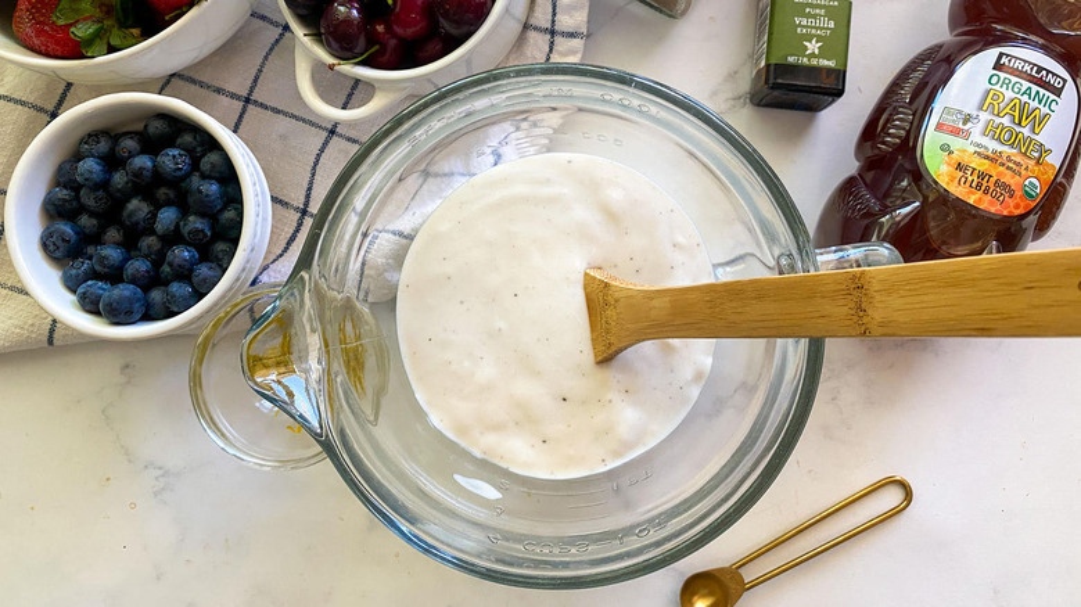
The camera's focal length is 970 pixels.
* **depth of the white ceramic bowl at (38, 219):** 15.8 inches
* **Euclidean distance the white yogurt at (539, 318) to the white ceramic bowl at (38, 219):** 8.4 inches
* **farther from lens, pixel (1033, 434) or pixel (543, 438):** pixel (1033, 434)
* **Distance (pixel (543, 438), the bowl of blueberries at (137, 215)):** 7.5 inches
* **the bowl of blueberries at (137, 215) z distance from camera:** 15.7 inches
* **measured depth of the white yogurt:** 14.9 inches
